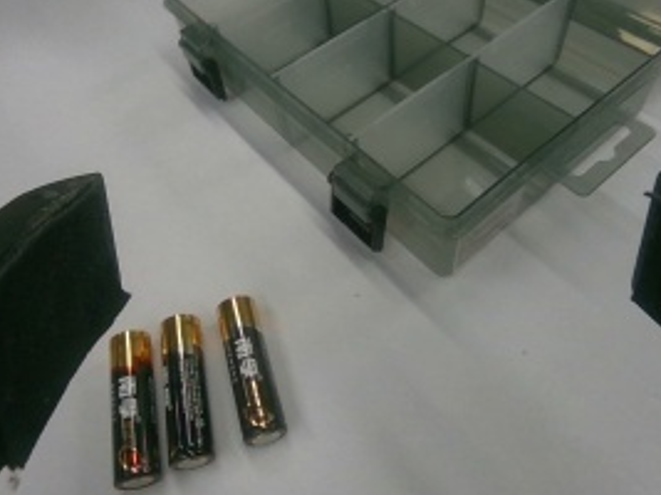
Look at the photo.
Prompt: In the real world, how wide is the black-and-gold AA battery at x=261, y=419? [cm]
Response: Around 1.3 cm.

